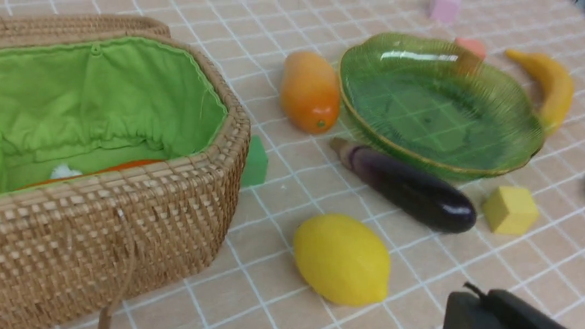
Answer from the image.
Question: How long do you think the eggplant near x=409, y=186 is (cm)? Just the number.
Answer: 17.2

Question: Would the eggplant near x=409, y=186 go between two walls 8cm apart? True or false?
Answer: true

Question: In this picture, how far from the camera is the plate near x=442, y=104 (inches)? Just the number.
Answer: 25.8

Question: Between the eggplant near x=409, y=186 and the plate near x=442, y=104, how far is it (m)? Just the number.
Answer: 0.239

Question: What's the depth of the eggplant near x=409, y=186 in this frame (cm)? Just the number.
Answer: 46.5

